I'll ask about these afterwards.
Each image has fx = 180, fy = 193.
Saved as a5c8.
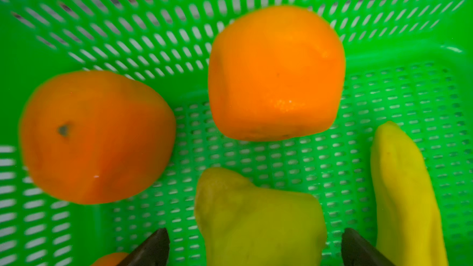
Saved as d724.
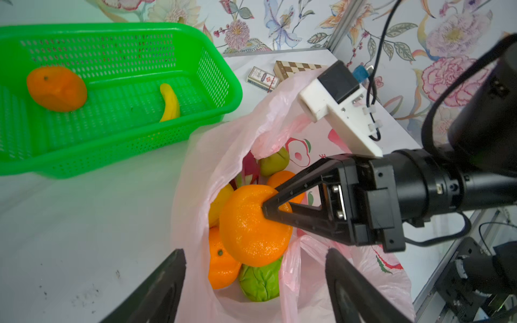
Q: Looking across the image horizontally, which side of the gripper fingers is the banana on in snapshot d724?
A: Left.
